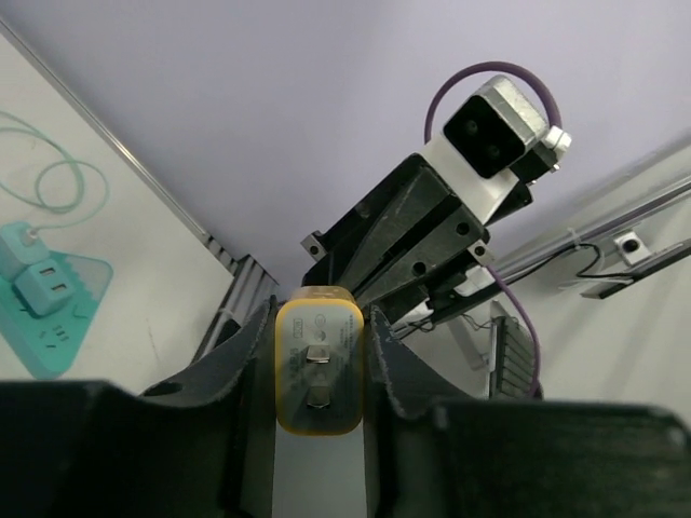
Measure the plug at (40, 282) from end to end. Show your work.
Actual size ≈ 4.6 cm
Edge pixels: (28, 267), (61, 307)
Size in pixels = sqrt((61 - 28)^2 + (307 - 267)^2) = 52 px
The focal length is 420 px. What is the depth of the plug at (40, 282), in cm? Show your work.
Distance = focal length * actual size / size in pixels = 420 * 4.6 / 52 = 37.2 cm
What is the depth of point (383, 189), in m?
0.25
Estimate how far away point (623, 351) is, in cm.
106.6
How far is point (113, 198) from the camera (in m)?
0.61
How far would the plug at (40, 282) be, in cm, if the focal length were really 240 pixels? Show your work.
Distance = focal length * actual size / size in pixels = 240 * 4.6 / 52 = 21.2 cm
